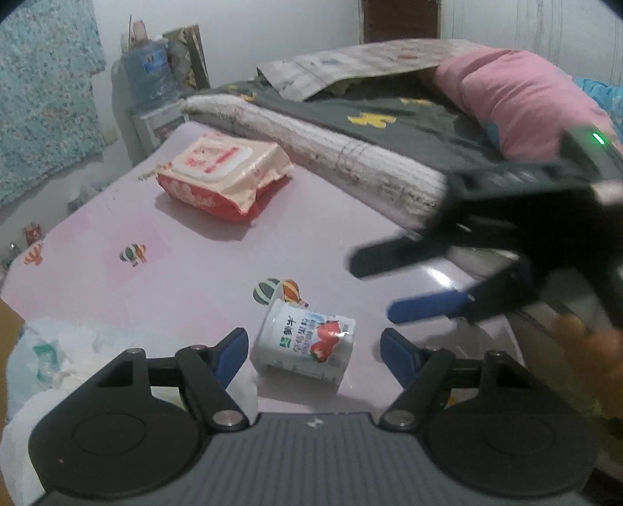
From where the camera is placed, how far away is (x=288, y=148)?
39.2 centimetres

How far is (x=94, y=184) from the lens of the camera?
130.9 centimetres

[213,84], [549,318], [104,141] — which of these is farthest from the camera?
[213,84]

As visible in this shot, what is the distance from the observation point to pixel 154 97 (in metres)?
1.202

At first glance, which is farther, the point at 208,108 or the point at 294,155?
the point at 208,108

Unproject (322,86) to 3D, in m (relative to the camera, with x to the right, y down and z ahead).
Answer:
(0.015, -0.354, 0.497)

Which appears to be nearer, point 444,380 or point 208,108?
point 444,380

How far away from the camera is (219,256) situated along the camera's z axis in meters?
0.310

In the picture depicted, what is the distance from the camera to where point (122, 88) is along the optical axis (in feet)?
3.860

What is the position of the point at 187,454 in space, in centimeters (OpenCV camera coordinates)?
(-2.5, 3.7, 4.5)

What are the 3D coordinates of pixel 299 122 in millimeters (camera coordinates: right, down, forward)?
(-22, -212, 396)

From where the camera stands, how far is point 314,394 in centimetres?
20.8

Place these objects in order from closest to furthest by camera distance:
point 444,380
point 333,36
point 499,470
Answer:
point 499,470
point 444,380
point 333,36

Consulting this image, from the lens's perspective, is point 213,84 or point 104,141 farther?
point 213,84

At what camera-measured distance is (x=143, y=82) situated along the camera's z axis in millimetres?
1116

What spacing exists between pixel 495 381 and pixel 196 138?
576 mm

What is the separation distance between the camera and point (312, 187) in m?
0.360

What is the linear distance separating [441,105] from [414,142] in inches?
9.16

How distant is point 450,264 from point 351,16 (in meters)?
2.768

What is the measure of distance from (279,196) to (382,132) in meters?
0.191

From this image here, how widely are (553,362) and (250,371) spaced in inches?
11.40

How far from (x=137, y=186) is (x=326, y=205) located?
357mm

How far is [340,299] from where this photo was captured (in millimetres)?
261
